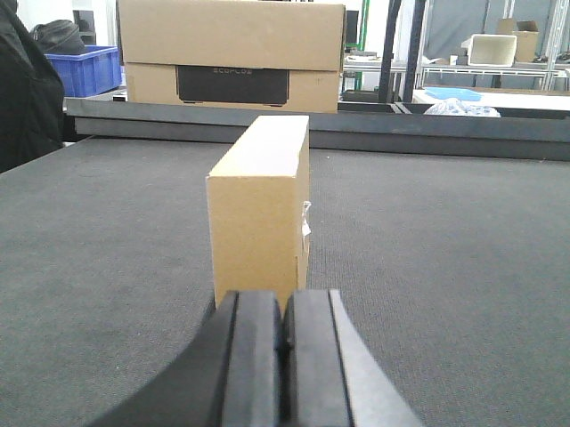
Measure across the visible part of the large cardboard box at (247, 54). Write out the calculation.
Real span ≈ 45.7 cm
Edge pixels: (122, 49), (342, 59)
Span in pixels = √((342 - 122)² + (59 - 49)²) = 220 px
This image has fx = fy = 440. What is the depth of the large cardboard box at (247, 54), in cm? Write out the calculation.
Distance = focal length · real span / span in pixels = 440 · 45.7 / 220 = 91.4 cm
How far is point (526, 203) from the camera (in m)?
0.665
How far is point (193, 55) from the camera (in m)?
0.919
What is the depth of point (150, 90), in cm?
95.3
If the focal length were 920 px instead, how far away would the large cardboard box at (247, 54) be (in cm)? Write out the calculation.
Distance = focal length · real span / span in pixels = 920 · 45.7 / 220 = 191.1 cm
